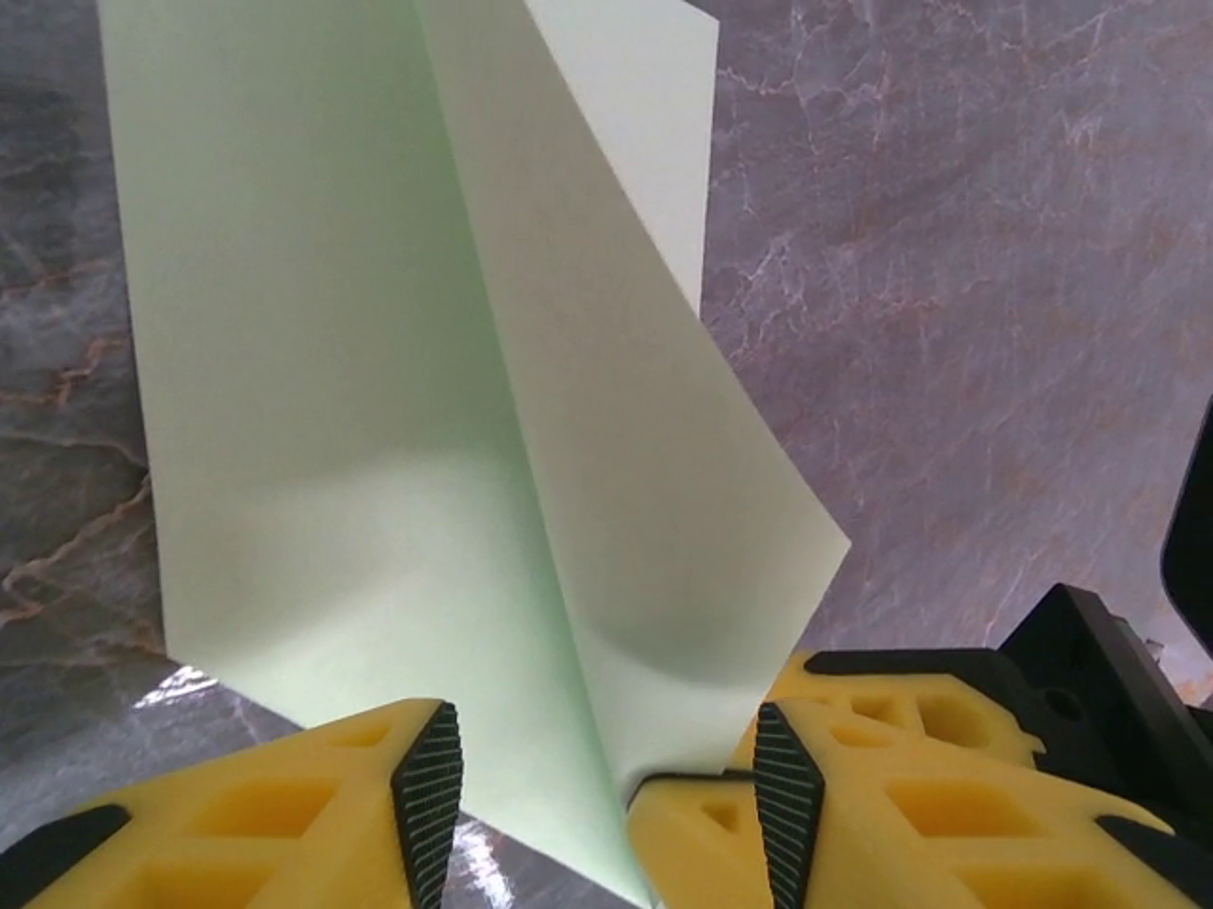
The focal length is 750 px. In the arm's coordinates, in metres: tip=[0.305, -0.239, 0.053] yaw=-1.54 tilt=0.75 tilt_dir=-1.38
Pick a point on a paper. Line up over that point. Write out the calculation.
Paper: at (364, 553)
Spot straight below the gripper: (442, 611)
Offset right in the picture ≈ -0.012 m
Offset up in the picture ≈ 0.014 m
Picture right, in the arm's axes = (cos(yaw), sin(yaw)) = (cos(-1.54), sin(-1.54)) = (0.031, -1.000)
Picture up, in the arm's axes = (-sin(yaw), cos(yaw)) = (1.000, 0.031)
Move = offset right × picture right + offset up × picture up = -0.012 × (0.031, -1.000) + 0.014 × (1.000, 0.031) = (0.014, 0.012) m
New position = tip + move = (0.305, -0.239) + (0.014, 0.012) = (0.319, -0.227) m
Distance to move = √(0.014² + 0.012²) = 0.018 m
Lined up already (within 0.02 m)? 0.018 < 0.02, so yes
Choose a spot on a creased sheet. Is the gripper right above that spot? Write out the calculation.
Creased sheet: at (696, 550)
Spot straight below the gripper: (442, 611)
Offset right in the picture ≈ 0.017 m
Offset up in the picture ≈ 0.019 m
Picture right, in the arm's axes = (cos(yaw), sin(yaw)) = (cos(-1.54), sin(-1.54)) = (0.031, -1.000)
Picture up, in the arm's axes = (-sin(yaw), cos(yaw)) = (1.000, 0.031)
Move = offset right × picture right + offset up × picture up = 0.017 × (0.031, -1.000) + 0.019 × (1.000, 0.031) = (0.020, -0.016) m
New position = tip + move = (0.305, -0.239) + (0.020, -0.016) = (0.325, -0.255) m
Distance to move = √(0.020² + (-0.016)²) = 0.026 m
Lined up (within 0.02 m)? 0.026 ≥ 0.02, so no
